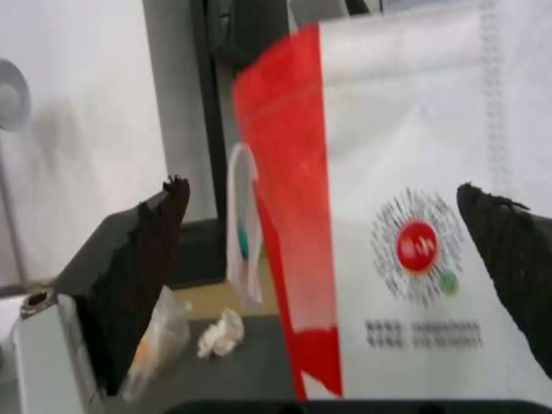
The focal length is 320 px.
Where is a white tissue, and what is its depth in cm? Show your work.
Location: (222, 336)
Opposite edges: (208, 326), (233, 348)
Apparent span = sqrt((233 - 208)^2 + (348 - 326)^2) = 33 px
Physical span ≈ 5.1 cm
Depth = focal length * physical span / apparent span = 320 * 5.1 / 33 = 49.5 cm
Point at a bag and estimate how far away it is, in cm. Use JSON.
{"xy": [166, 337], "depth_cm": 47.8}
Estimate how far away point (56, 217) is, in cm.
94.1
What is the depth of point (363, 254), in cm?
18.2
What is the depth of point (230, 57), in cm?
99.1
